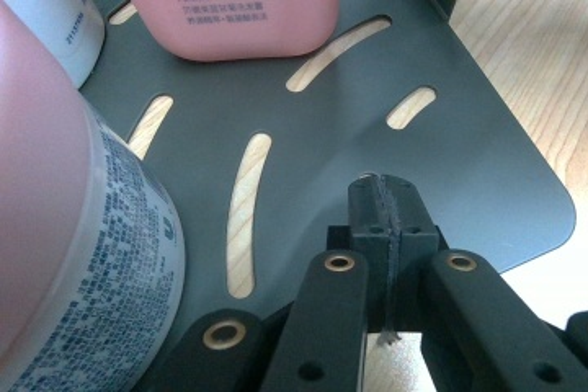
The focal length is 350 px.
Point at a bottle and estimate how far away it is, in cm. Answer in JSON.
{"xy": [209, 30], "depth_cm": 11.9}
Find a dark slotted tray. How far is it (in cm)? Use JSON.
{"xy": [463, 151], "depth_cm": 12.6}
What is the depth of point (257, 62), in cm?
13.8
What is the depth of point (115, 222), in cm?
6.6
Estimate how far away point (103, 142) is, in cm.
6.9
